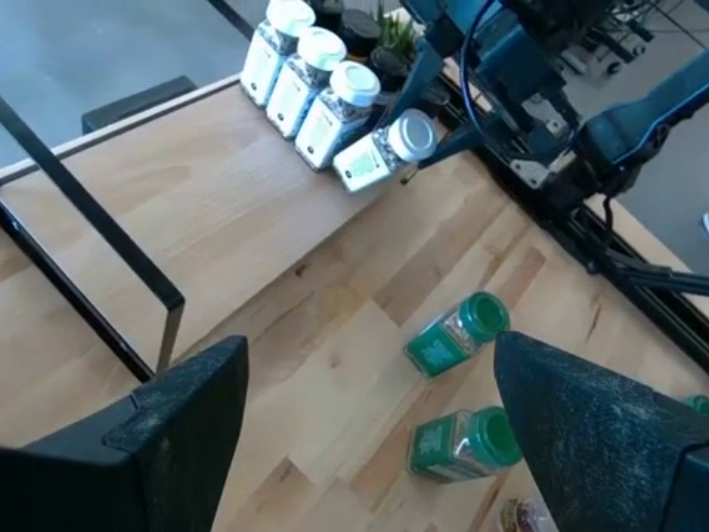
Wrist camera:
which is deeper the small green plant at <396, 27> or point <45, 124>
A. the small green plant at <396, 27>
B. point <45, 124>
B
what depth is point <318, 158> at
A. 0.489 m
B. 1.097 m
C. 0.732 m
A
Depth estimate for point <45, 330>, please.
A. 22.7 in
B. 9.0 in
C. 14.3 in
C
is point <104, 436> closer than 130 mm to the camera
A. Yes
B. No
A
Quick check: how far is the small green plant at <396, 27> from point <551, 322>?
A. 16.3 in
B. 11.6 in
A
